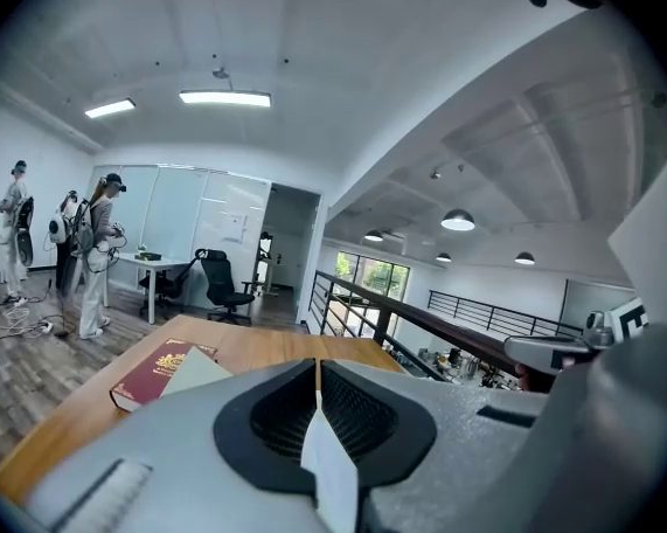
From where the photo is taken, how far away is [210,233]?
2470mm

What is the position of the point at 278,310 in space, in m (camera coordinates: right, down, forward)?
(-1.130, 0.905, 3.461)

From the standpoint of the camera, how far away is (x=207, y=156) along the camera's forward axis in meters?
2.336

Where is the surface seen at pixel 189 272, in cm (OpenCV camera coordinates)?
(-236.2, 8.6, 239.3)

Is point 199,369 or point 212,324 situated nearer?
point 199,369

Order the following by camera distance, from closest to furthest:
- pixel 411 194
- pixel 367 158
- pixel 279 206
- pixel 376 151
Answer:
pixel 376 151 < pixel 367 158 < pixel 411 194 < pixel 279 206

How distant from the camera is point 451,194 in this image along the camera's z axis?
372.5 cm

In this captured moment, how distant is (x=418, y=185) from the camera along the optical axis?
3.775 meters

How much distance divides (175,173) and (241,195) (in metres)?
1.328

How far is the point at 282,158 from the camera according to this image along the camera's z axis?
271.7cm

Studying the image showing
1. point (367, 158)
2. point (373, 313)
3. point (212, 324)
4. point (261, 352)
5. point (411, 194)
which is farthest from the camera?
point (373, 313)

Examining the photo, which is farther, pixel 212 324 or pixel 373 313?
pixel 373 313

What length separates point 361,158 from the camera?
196.7 cm

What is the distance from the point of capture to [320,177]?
114.94 inches

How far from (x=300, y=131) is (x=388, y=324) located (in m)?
3.419

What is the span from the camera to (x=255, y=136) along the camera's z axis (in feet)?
8.355

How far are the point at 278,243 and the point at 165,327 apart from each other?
5305 millimetres

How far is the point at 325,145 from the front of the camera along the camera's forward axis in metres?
2.894

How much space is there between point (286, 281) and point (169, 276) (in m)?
3.744

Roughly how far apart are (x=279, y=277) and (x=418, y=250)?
4.654 m

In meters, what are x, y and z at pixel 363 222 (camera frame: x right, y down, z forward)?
(1.051, -1.514, 5.985)

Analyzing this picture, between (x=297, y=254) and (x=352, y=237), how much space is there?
1.933 meters
